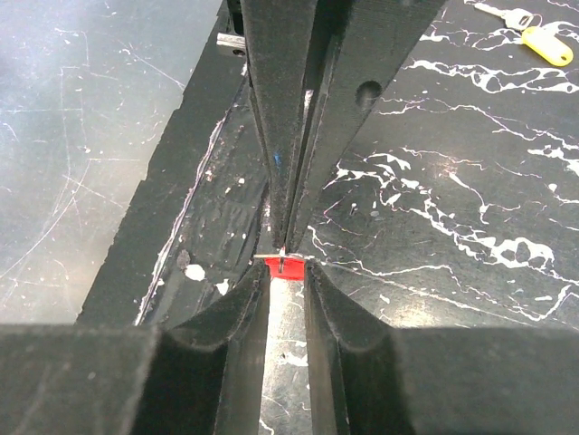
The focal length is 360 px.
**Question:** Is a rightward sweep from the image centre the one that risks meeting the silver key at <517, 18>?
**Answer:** yes

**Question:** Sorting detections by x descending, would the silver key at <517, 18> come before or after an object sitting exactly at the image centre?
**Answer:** before

